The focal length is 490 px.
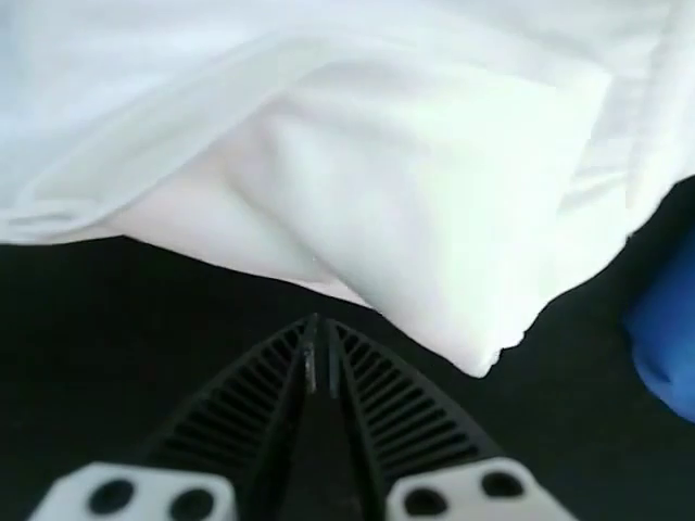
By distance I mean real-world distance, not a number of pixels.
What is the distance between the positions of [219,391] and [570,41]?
0.398ft

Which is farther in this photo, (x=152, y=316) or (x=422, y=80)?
(x=152, y=316)

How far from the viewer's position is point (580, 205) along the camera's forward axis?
146 millimetres

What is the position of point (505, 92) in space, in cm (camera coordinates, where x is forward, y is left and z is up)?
(12.9, -4.3, 4.2)

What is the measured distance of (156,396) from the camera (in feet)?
0.647

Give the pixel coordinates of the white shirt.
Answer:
(381, 164)

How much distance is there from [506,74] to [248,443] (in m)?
0.109

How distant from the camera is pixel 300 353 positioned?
4.55 inches

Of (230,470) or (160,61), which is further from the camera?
(160,61)

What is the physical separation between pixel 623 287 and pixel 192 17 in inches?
6.01

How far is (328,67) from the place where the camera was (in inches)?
4.90

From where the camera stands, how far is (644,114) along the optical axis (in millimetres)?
136

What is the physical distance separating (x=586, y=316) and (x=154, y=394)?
0.537 feet

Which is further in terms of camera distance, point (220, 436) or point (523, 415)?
point (523, 415)

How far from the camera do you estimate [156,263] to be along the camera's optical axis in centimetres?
16.7

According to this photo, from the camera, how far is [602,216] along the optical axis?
0.147 meters

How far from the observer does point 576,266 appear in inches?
5.95

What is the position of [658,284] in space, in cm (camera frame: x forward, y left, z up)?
(15.0, -9.6, -1.0)
